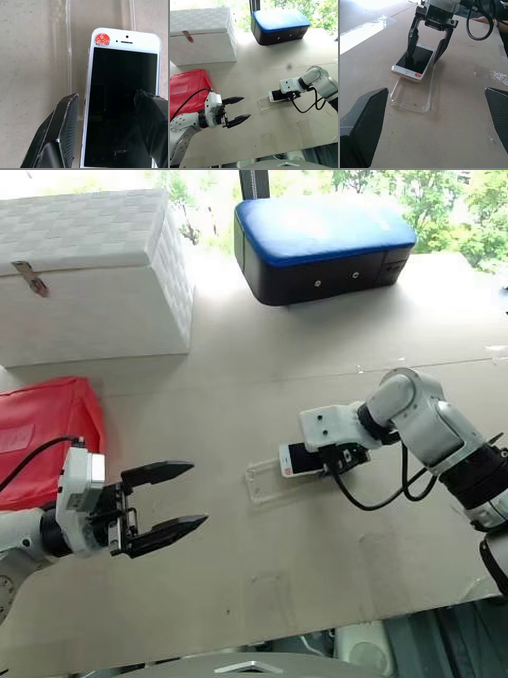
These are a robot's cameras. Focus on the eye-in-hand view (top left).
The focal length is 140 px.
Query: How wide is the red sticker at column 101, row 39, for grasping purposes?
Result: Probably around 1.1 cm.
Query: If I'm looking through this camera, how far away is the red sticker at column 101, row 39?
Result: Close to 10.4 cm.
